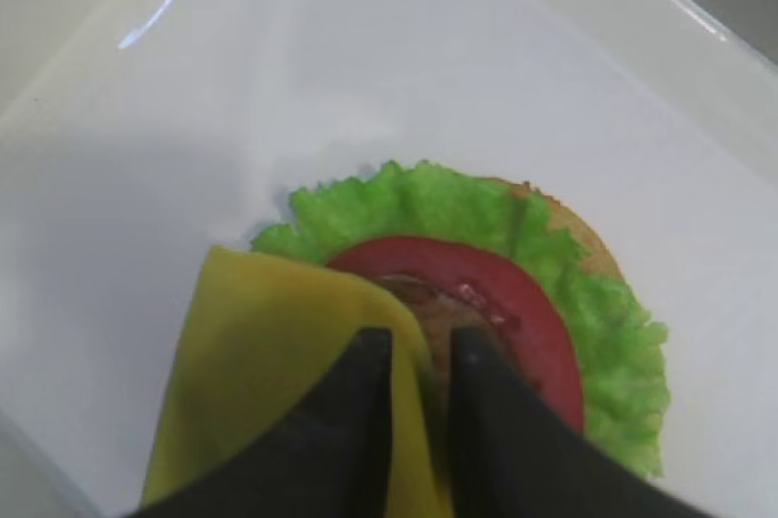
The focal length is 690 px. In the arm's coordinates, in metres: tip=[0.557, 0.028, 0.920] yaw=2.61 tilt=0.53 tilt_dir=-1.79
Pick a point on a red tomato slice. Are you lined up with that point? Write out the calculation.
Red tomato slice: pixel (524, 307)
Going straight down, the gripper lands at: (466, 357)
Offset right in the image: about 0.017 m
Offset up in the image: about 0.013 m
Image right, in the arm's axes = (cos(yaw), sin(yaw)) = (cos(2.61), sin(2.61)) = (-0.862, 0.507)
Image up, in the arm's axes = (-sin(yaw), cos(yaw)) = (-0.507, -0.862)
Move = offset right * image right + offset up * image up = 0.017 * (-0.862, 0.507) + 0.013 * (-0.507, -0.862) = (-0.021, -0.003) m
Target = tip + move = (0.557, 0.028) + (-0.021, -0.003) = (0.536, 0.025) m
Length of the move = sqrt((-0.021)^2 + (-0.003)^2) = 0.021 m
Lined up (within 0.02 m)? 0.021 >= 0.02, so no
